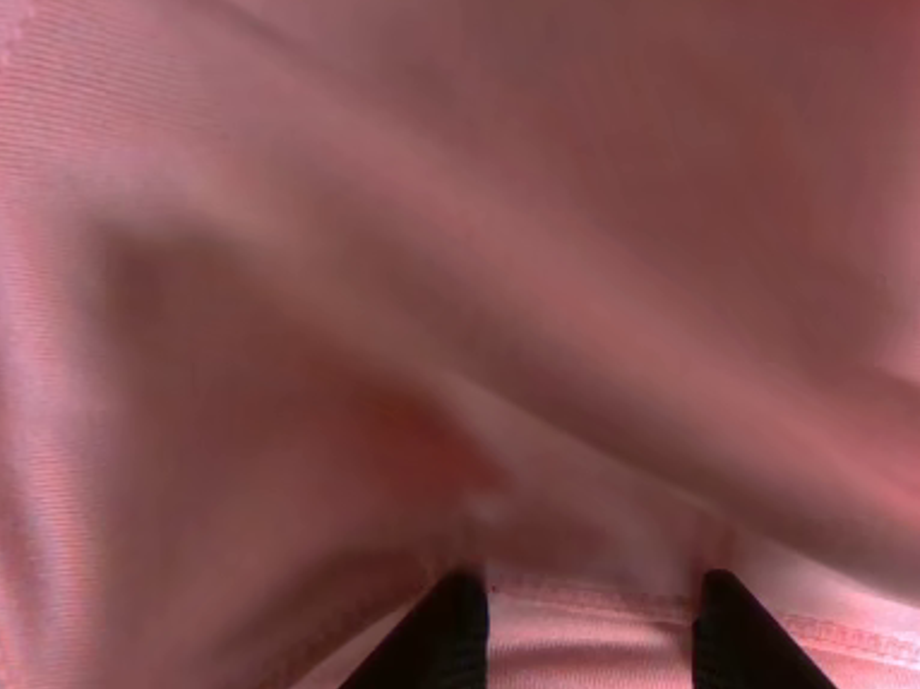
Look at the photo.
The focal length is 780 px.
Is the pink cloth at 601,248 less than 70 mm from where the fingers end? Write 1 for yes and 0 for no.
1
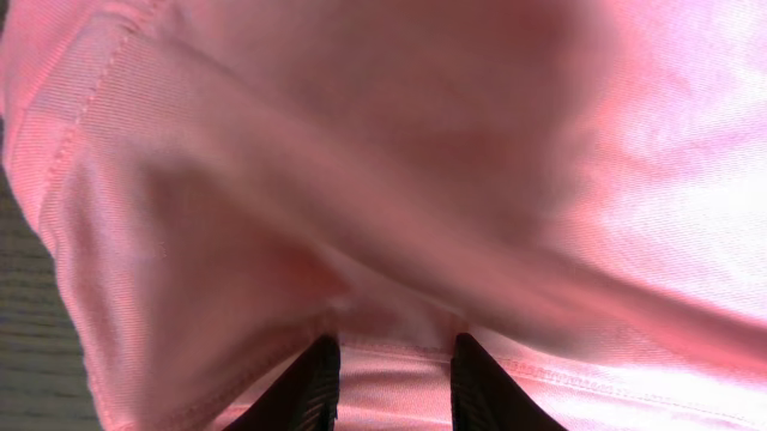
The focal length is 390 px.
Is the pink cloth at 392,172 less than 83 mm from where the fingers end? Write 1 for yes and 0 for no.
1
